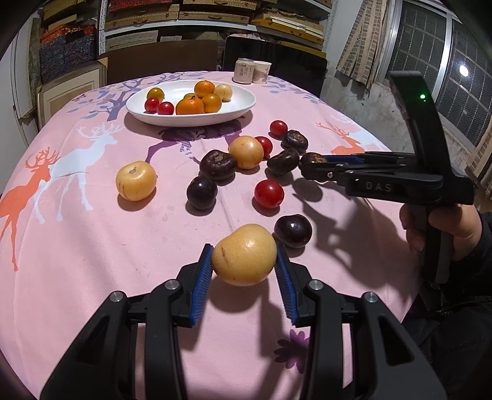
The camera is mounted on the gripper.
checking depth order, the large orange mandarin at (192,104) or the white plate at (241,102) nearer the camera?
That's the large orange mandarin.
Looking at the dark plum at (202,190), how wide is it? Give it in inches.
Something like 1.1 in.
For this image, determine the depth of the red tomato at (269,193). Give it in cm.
It's about 18.0 cm away.
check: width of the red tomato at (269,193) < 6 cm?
Yes
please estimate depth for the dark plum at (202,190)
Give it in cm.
I'd say 16.9 cm.
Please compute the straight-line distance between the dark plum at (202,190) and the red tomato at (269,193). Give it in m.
Around 0.063 m, point to point.
